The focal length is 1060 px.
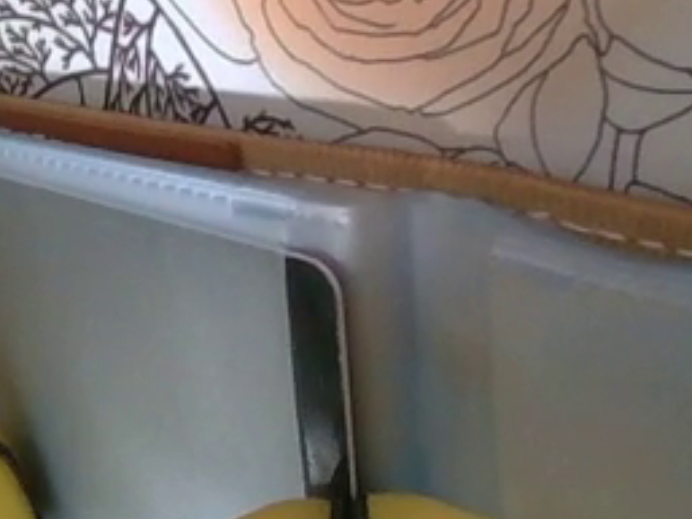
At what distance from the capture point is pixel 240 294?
9.8cm

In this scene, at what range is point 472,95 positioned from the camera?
81mm

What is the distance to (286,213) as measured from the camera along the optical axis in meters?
0.092

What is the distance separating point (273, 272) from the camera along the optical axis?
0.094 m

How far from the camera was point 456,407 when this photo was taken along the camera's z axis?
3.54 inches

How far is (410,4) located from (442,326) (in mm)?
27

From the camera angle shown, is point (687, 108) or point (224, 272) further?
point (224, 272)

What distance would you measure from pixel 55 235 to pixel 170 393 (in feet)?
0.071

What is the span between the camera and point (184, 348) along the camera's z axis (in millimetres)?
106

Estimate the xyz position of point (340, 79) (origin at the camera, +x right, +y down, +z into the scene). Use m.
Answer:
(0.000, -0.015, 0.088)

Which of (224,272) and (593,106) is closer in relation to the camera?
(593,106)

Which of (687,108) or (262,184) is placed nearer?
(687,108)

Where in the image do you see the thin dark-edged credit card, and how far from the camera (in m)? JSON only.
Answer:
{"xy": [319, 361], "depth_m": 0.094}

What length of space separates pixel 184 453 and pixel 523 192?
0.050m

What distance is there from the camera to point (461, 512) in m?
0.087

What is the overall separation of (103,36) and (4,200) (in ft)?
0.083

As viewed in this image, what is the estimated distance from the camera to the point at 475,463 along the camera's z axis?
90mm

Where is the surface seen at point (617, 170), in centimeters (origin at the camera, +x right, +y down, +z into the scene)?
(2.0, -0.7, 7.7)
